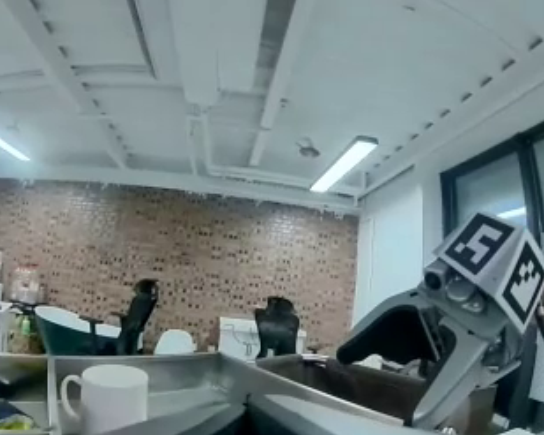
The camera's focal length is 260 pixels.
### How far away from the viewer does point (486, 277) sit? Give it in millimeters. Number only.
177

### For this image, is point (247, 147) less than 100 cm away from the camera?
No

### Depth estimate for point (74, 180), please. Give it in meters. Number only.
3.15

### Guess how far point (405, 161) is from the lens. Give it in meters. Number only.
2.84

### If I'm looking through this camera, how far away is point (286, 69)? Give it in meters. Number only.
1.82

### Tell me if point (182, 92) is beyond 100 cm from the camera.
Yes

